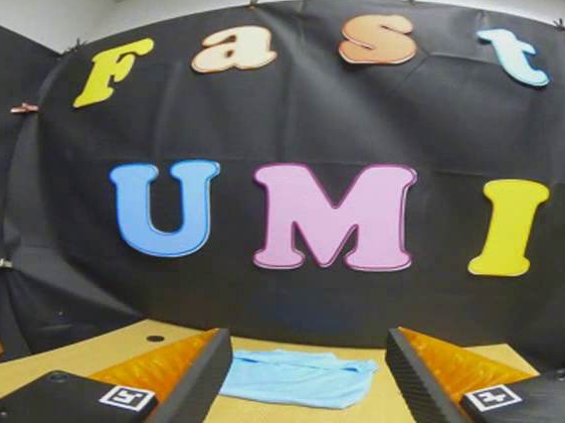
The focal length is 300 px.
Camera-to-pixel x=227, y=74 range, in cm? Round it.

approx. 70 cm

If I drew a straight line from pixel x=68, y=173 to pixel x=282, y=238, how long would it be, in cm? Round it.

approx. 70 cm

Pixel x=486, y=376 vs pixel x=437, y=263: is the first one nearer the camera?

yes

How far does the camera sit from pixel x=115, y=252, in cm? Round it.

approx. 79 cm

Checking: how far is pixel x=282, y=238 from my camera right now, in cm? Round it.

approx. 71 cm

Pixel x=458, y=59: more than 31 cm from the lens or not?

yes

